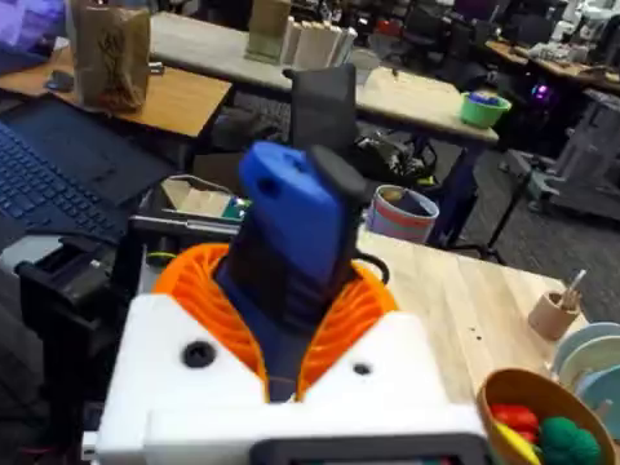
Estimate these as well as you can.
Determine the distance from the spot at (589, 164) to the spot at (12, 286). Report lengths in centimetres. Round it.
approximately 417 centimetres
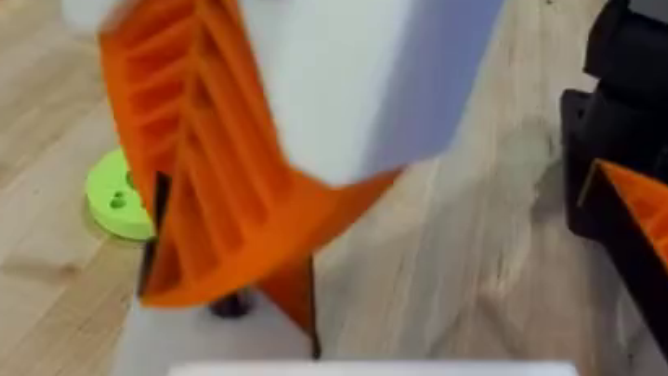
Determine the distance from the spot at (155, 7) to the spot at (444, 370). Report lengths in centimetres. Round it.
approximately 9 centimetres
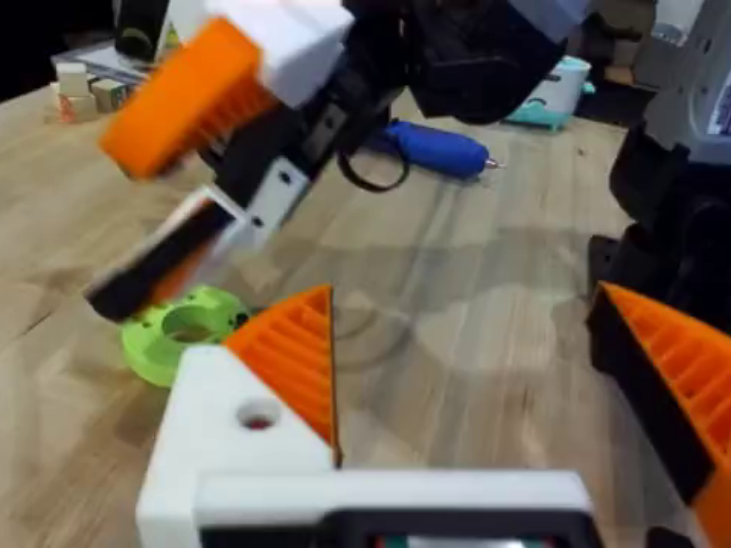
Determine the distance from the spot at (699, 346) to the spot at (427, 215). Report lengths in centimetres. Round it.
approximately 45 centimetres
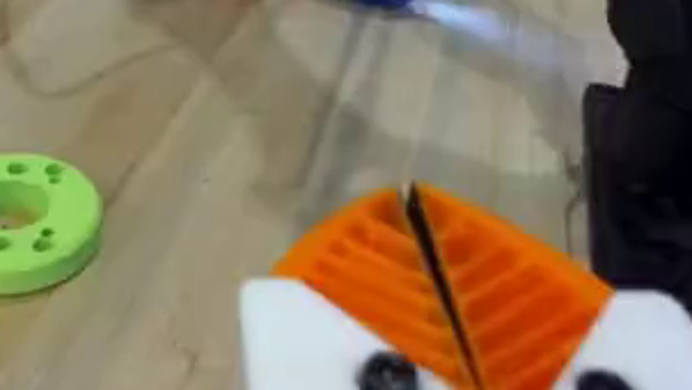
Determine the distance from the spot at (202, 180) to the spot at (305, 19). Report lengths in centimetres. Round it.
approximately 22 centimetres
